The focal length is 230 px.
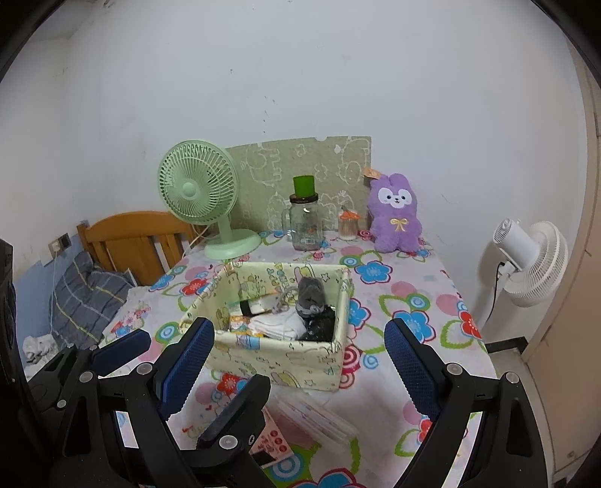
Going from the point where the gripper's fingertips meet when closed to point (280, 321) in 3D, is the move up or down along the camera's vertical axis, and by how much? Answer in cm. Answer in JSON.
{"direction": "down", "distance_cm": 5.0}

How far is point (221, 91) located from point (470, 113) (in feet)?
2.49

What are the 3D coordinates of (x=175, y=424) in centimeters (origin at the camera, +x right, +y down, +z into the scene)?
(-16.0, 21.9, 21.1)

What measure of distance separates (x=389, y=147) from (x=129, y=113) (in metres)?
0.96

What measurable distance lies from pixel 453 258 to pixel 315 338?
659 mm

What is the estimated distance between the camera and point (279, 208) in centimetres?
71.2

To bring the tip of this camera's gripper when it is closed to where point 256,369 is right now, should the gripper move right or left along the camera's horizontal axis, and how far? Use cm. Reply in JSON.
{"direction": "left", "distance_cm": 5.3}

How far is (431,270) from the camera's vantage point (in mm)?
461

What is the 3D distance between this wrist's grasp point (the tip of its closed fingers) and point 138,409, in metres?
0.10

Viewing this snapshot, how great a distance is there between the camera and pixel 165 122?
1.992ft

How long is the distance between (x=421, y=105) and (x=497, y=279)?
56.7 centimetres

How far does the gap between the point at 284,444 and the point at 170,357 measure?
0.670 ft

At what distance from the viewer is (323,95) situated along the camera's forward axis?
52.1 centimetres

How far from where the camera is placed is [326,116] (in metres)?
0.55

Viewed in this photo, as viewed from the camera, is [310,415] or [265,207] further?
[265,207]

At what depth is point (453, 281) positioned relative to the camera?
716 millimetres

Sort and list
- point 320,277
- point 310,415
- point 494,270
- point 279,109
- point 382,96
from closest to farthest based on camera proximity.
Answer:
point 310,415 → point 320,277 → point 382,96 → point 279,109 → point 494,270

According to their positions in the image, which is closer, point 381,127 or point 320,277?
point 320,277

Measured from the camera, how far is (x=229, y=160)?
461mm

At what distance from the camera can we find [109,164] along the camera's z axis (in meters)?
0.70

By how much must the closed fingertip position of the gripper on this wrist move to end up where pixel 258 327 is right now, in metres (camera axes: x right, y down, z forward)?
(-0.055, 0.059, 0.171)

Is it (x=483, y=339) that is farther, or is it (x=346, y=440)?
(x=483, y=339)

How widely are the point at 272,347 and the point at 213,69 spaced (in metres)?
0.77

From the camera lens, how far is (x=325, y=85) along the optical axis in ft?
1.66

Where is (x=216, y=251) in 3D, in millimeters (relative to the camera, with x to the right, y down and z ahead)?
(-227, -17, 617)

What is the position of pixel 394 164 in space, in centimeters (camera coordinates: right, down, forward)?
(27.5, -26.5, 58.3)

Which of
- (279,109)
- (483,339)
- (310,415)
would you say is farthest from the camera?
(483,339)
